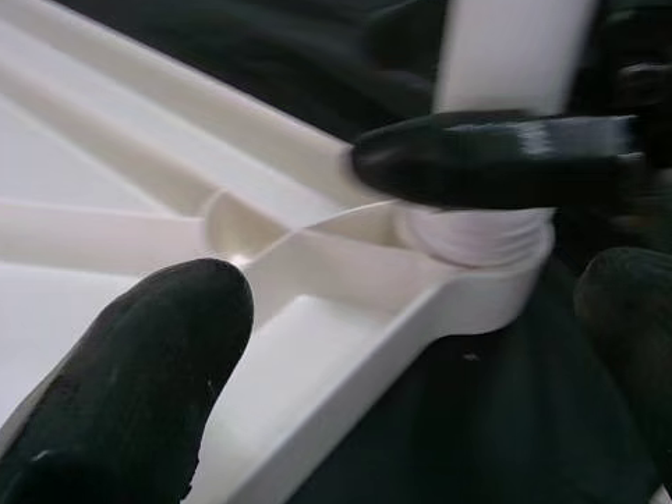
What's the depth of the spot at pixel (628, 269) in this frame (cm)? 8.5 centimeters
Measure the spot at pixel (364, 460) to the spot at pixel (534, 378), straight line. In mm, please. 66 millimeters
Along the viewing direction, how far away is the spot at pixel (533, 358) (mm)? 198 millimeters
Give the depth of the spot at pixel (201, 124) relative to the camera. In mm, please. 271 millimeters
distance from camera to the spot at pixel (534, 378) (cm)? 19.3 centimeters
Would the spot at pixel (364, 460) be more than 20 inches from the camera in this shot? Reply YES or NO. NO
